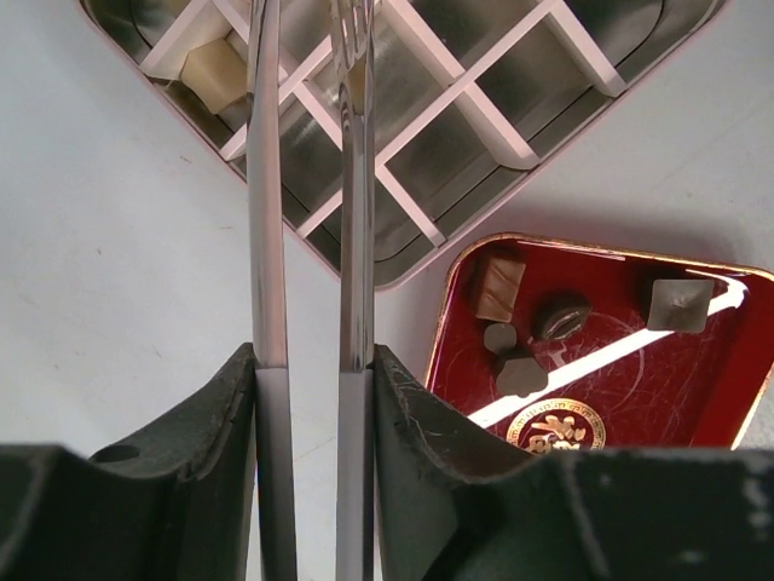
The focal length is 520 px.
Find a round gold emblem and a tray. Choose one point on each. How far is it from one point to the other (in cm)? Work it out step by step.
Round gold emblem: pixel (558, 424), depth ≈ 29.8 cm
Tray: pixel (658, 387), depth ≈ 28.5 cm
Difference across the image ≈ 5.5 cm
Depth difference = 29.8 - 28.5 = 1.3 cm
Straight-line distance = sqrt(difference across the image^2 + depth difference^2) = sqrt(5.5^2 + 1.3^2) = 5.7 cm
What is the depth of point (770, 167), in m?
0.24
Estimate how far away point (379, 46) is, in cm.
24.3
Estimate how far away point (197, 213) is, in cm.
28.2
